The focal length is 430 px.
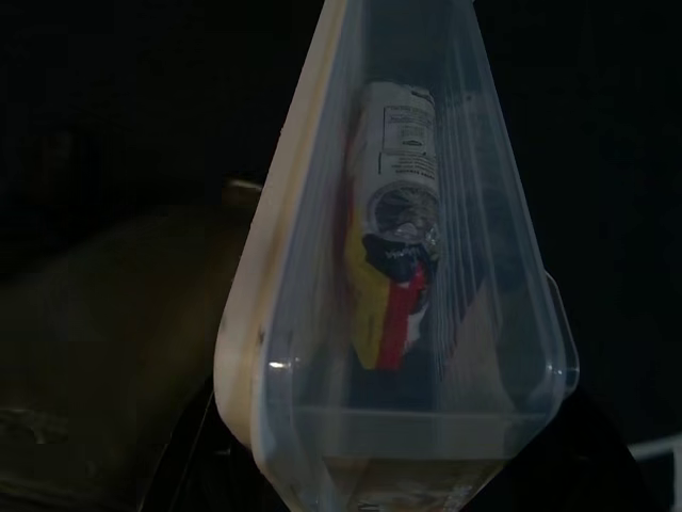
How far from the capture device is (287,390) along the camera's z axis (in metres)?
0.069

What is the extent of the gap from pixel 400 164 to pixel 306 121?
58 mm

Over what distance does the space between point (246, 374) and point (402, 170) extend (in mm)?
111

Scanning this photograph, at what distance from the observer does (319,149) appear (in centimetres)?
11.3

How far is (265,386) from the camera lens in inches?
2.59

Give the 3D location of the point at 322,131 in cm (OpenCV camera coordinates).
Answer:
(-0.5, -3.2, 11.5)

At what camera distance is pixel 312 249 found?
4.03 inches

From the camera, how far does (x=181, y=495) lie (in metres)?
0.069

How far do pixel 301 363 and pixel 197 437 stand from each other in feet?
0.069

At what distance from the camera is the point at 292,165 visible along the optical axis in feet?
0.323

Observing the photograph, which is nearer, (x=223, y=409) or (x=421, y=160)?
(x=223, y=409)

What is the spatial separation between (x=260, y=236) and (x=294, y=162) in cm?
2.5

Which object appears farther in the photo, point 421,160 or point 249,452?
point 421,160

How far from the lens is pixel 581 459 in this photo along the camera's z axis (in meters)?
0.068

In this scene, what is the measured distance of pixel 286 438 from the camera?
2.76 inches

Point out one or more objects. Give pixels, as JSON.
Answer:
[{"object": "clear plastic container", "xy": [394, 319]}]

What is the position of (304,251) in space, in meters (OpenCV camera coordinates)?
(-0.008, 0.000, 0.093)
